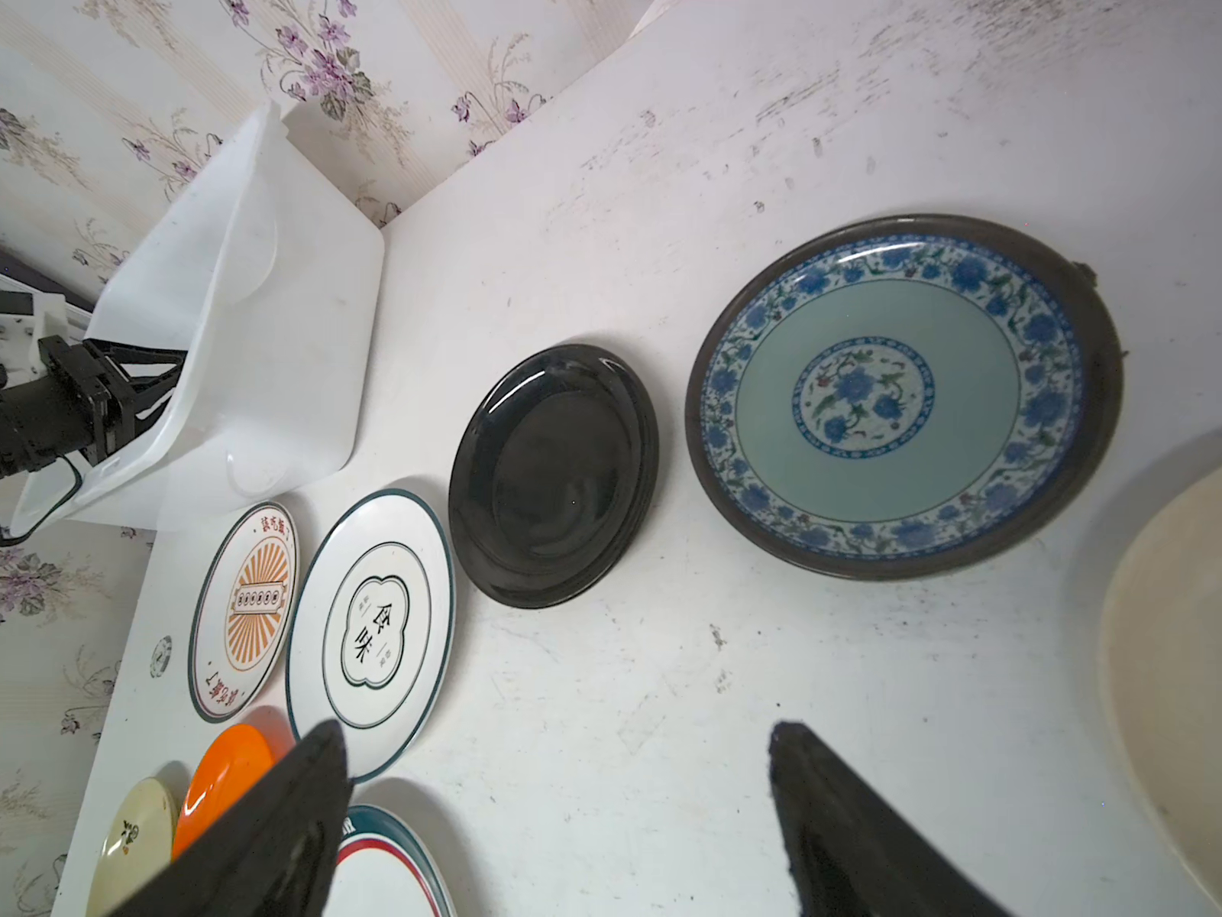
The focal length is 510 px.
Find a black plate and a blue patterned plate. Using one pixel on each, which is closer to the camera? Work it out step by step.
Black plate: at (556, 460), depth ≈ 31.2 cm
Blue patterned plate: at (907, 380), depth ≈ 21.6 cm
Comparison: 21.6 < 31.2
Answer: blue patterned plate
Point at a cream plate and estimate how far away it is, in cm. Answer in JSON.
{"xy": [139, 838], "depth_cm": 46.6}
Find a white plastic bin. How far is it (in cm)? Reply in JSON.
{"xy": [250, 281], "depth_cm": 38.2}
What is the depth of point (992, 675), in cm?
17.6
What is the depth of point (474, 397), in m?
0.39
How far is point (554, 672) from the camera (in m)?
0.28
